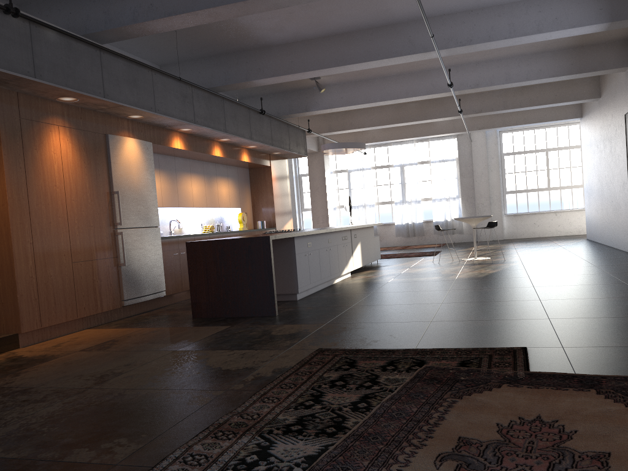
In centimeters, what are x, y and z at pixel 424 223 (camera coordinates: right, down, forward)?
(314, -86, 1959)

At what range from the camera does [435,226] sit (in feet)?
39.2

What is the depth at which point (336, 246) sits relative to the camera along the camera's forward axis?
9.49m

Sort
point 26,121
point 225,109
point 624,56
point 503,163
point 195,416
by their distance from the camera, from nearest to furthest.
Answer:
point 195,416, point 26,121, point 225,109, point 624,56, point 503,163

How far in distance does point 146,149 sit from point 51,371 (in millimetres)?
4109

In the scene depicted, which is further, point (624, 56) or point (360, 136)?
point (360, 136)

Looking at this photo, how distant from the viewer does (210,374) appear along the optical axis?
406 centimetres

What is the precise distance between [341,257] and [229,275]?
344 centimetres

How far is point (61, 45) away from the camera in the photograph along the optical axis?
5.79 m

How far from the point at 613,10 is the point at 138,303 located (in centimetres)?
764

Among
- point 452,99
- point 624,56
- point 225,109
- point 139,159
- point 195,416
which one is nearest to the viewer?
point 195,416

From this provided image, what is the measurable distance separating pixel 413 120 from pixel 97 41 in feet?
29.0

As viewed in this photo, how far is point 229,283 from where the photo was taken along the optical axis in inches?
262

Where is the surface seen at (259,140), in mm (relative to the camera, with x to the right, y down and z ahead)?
(-1512, -2092, 10596)

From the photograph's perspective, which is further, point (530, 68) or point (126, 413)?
point (530, 68)

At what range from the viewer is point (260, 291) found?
6532 mm

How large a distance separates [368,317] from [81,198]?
3.77 metres

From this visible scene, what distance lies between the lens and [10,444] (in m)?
2.93

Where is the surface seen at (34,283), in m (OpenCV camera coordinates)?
(-3.27, 0.39, 5.87)

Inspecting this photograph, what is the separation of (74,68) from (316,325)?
3.87 m

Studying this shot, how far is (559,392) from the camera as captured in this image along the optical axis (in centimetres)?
300

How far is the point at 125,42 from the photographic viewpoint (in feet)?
26.4
